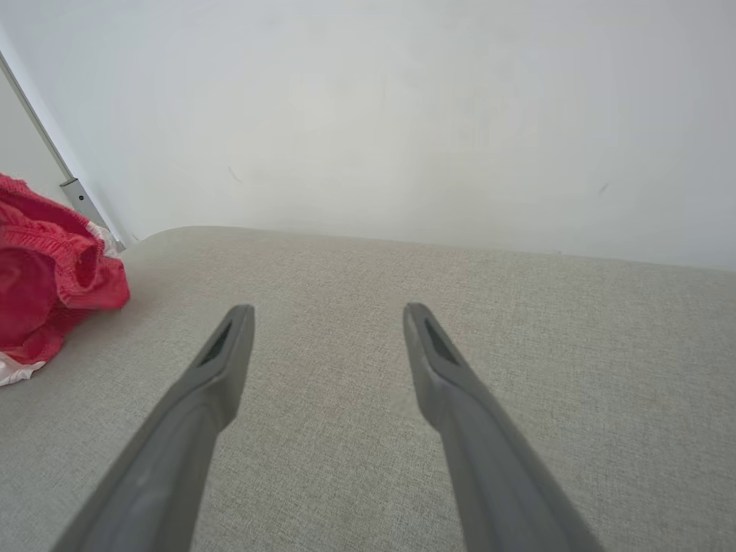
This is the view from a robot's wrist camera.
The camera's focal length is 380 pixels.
Operator: Tell me which of the spot at pixel (547, 290) and the spot at pixel (382, 66) is more distant from the lens.
Robot: the spot at pixel (382, 66)
Operator: The spot at pixel (722, 480) closer than 11 centimetres to the lens? Reply YES or NO.
Robot: NO
Operator: Work out whether the spot at pixel (280, 277) or the spot at pixel (458, 294) is the more distant one.
Robot: the spot at pixel (280, 277)
Operator: Guess how far the spot at pixel (412, 71) is from the lens.
Robot: 45.1 centimetres
